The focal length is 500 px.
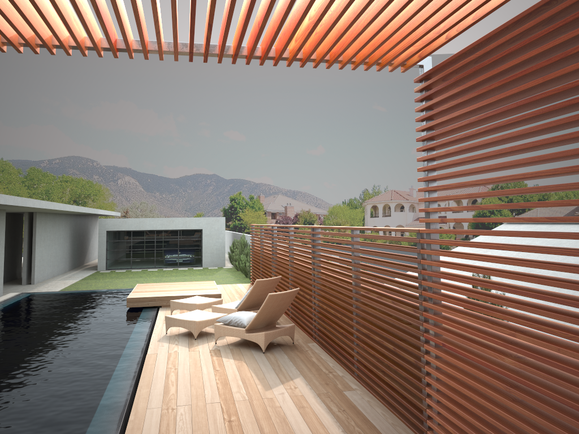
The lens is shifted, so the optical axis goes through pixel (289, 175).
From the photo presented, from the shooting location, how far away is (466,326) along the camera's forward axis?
357cm

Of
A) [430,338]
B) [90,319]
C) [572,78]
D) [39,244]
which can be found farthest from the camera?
[39,244]

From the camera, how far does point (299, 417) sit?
4.65 m

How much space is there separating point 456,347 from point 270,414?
203 centimetres

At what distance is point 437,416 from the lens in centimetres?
390

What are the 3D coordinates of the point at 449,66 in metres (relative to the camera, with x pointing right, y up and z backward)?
(1.23, 0.84, -3.85)

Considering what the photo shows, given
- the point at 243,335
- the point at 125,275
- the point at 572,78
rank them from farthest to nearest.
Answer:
1. the point at 125,275
2. the point at 243,335
3. the point at 572,78

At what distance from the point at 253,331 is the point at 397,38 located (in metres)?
5.10

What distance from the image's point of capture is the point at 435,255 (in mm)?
4077

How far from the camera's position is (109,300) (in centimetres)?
1185

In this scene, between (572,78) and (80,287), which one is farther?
(80,287)

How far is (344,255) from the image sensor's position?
6.16 metres

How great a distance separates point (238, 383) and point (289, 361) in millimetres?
1032

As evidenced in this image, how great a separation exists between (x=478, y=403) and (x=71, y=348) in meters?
6.06

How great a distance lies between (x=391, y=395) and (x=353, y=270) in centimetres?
149

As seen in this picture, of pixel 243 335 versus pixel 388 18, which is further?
pixel 243 335

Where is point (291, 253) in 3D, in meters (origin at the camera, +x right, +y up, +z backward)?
(0.04, -1.45, -9.22)

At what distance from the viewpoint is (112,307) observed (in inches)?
432

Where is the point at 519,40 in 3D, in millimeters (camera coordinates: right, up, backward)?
(1412, 828, -3070)

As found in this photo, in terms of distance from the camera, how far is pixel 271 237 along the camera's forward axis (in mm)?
11289

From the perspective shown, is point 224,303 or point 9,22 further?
point 224,303

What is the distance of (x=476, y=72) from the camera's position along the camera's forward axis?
135 inches

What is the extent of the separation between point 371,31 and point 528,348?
7.34 feet
